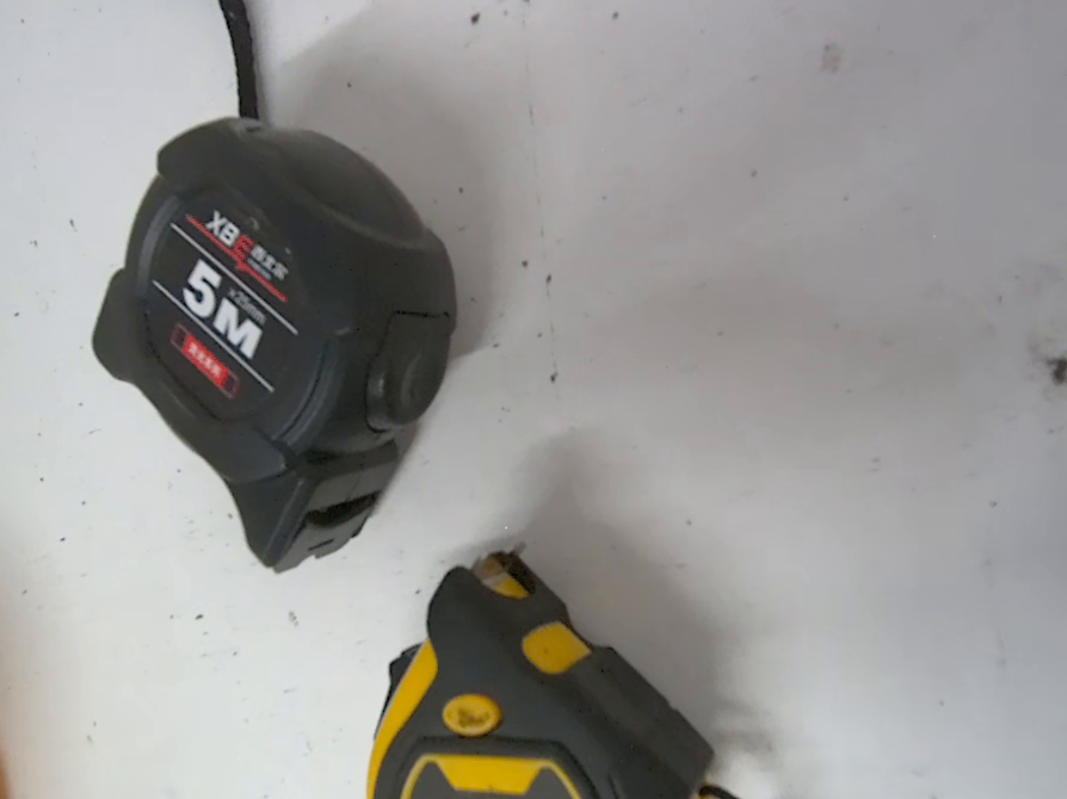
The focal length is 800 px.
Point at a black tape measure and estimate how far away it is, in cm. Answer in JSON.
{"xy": [281, 302], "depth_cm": 14.8}
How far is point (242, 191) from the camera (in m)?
0.15
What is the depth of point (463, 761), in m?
0.14
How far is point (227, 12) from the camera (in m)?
0.19
